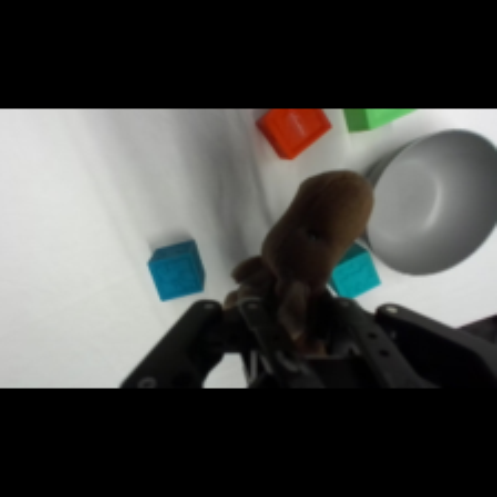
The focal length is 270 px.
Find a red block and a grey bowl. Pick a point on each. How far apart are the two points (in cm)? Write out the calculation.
Red block: at (291, 132), depth ≈ 28.6 cm
Grey bowl: at (435, 207), depth ≈ 37.5 cm
Offset across the image ≈ 22.6 cm
Depth offset = 37.5 − 28.6 = 8.9 cm
Distance = √(offset across the image² + depth offset²) = √(22.6² + 8.9²) = 24.3 cm
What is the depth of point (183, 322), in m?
0.10
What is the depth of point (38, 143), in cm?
31.1
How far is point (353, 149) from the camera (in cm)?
34.8
